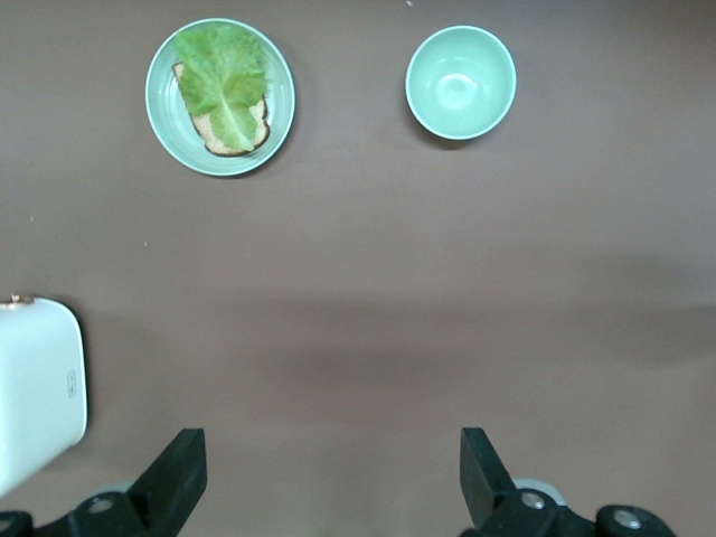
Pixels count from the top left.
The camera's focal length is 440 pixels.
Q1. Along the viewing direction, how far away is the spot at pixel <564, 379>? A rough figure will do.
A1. 25 in or so.

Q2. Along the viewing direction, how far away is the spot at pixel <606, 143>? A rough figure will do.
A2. 23 in or so.

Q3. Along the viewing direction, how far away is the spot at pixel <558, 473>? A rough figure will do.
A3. 26 in or so.

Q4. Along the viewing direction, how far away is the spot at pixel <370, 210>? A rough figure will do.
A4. 24 in or so.

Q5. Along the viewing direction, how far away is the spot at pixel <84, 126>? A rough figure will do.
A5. 24 in or so.

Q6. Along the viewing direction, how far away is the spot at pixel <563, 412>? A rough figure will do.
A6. 26 in or so.

